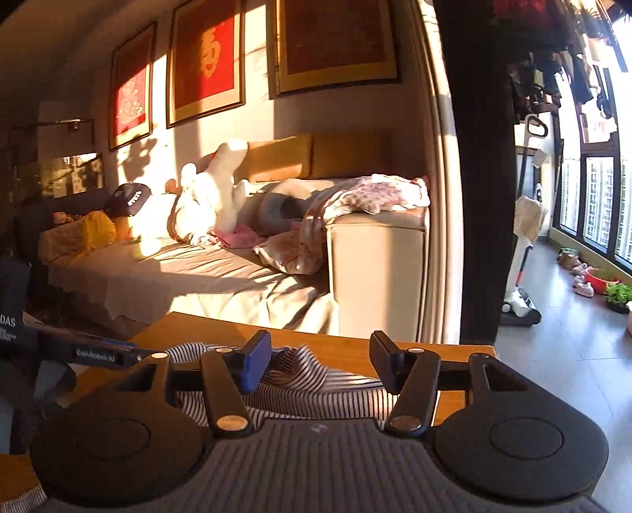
[INFO] distance camera to pixel column 383, row 171: 1.3 m
[INFO] Euclidean pixel column 156, row 130–pixel column 383, row 171: 1.7 m
[INFO] pixel column 86, row 323 observed depth: 1.4 m
[INFO] depth at pixel column 497, row 176: 1.0 m
[INFO] pixel column 181, row 128 depth: 1.8 m
